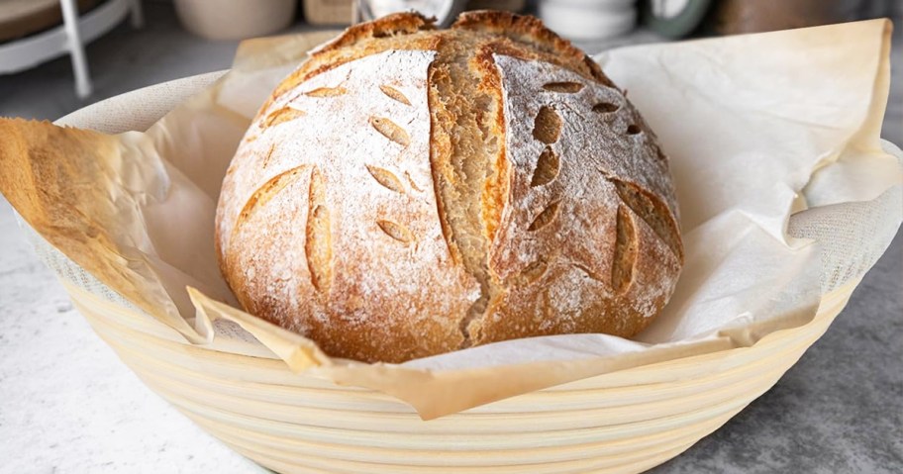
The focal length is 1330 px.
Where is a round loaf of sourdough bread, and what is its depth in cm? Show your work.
Pixel: (450, 194)
Edges: (220, 198), (671, 190)
Apparent size = sqrt((671 - 220)^2 + (198 - 190)^2) = 451 px
Actual size: about 19.5 cm
Distance = focal length * actual size / apparent size = 1330 * 19.5 / 451 = 57.5 cm
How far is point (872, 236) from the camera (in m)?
0.57
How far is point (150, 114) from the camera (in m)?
0.70
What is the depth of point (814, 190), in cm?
63.5
